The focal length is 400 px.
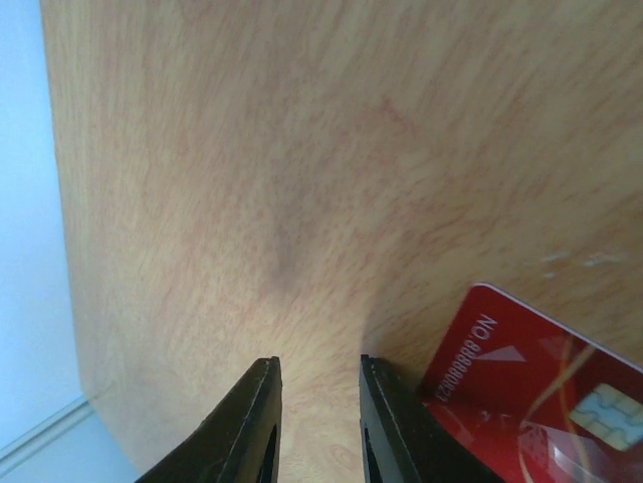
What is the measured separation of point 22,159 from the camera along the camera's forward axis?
0.611 ft

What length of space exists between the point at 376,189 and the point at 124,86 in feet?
0.298

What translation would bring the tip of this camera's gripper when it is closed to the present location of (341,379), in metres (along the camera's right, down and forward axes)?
(0.006, 0.005, 0.013)

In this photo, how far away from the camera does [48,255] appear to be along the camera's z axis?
262 mm

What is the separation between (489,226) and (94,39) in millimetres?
125

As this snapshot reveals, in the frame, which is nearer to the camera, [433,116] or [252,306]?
[433,116]

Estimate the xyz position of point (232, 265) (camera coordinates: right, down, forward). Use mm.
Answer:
(-26, 8, 121)

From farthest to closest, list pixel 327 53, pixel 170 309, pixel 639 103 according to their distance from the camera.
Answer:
1. pixel 170 309
2. pixel 327 53
3. pixel 639 103

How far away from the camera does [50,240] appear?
250 mm

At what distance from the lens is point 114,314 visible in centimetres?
24.9

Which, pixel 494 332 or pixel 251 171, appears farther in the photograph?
pixel 251 171

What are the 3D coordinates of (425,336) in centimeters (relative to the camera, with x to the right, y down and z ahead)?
(2.2, 2.0, 8.0)

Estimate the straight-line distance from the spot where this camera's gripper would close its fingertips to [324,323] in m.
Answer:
0.014

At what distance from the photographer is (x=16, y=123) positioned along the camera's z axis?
0.552ft

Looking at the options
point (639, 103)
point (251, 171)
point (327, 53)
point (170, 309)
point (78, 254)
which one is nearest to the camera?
point (639, 103)

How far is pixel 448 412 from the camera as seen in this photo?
84mm

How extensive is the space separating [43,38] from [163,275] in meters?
0.098

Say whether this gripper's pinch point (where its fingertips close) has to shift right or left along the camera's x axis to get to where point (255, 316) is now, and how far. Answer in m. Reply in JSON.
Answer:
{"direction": "left", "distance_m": 0.020}

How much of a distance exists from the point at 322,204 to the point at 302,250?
0.015 metres

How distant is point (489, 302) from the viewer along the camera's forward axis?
67 millimetres

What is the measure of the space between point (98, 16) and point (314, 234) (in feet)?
0.296

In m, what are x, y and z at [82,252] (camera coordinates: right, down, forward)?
(-0.142, 0.008, 0.236)

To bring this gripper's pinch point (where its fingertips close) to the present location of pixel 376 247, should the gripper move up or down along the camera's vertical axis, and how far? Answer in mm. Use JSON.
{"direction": "up", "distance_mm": 32}

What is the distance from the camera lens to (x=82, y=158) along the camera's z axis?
16.8 cm

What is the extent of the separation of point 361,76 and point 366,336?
57 millimetres

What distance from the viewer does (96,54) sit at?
0.399 feet
